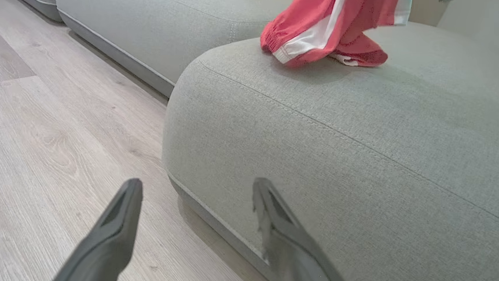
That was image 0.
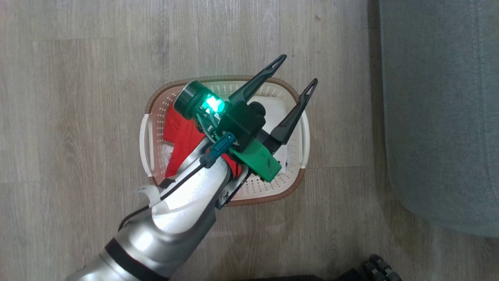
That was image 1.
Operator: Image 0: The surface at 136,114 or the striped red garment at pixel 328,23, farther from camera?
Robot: the surface at 136,114
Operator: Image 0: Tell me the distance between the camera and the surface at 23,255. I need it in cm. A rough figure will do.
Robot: 44 centimetres
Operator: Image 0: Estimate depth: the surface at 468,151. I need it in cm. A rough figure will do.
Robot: 35 centimetres
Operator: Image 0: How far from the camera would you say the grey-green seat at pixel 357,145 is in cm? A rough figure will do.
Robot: 35 centimetres
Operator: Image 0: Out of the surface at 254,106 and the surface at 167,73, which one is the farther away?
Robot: the surface at 167,73
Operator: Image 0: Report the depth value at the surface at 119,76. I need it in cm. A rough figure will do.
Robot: 109 centimetres
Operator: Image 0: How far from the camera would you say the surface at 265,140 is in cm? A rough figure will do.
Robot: 38 centimetres
